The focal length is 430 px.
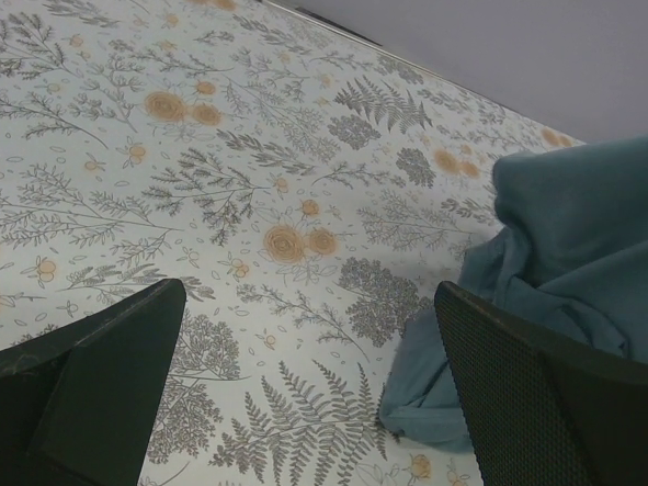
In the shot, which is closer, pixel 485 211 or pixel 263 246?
pixel 263 246

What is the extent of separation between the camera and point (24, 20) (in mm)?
394

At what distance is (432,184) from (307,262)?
224 millimetres

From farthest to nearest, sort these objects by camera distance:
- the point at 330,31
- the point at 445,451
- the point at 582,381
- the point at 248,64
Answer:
1. the point at 330,31
2. the point at 248,64
3. the point at 445,451
4. the point at 582,381

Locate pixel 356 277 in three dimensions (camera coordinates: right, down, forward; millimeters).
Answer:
(32, 33, 419)

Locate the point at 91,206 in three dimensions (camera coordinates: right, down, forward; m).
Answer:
(-0.186, -0.029, 0.337)

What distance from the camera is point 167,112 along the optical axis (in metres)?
0.415

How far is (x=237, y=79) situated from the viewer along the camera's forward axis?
0.481 meters

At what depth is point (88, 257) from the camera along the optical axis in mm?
317

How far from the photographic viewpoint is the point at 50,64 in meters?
0.384

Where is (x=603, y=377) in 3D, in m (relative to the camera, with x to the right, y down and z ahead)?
(0.044, 0.021, 0.068)

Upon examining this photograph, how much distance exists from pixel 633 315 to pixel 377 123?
352 mm

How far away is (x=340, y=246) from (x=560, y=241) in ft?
0.628

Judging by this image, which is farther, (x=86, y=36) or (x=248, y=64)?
(x=248, y=64)

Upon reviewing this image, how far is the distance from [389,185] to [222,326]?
0.265m

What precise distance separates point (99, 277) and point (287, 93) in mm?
304

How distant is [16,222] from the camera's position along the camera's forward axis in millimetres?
307

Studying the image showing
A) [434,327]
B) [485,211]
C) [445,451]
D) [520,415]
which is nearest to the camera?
[520,415]

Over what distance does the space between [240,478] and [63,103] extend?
13.52 inches

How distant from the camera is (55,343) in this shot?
0.283 ft

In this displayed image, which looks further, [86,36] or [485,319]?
[86,36]

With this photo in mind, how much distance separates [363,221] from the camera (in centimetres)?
45.8

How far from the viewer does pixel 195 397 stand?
11.98 inches
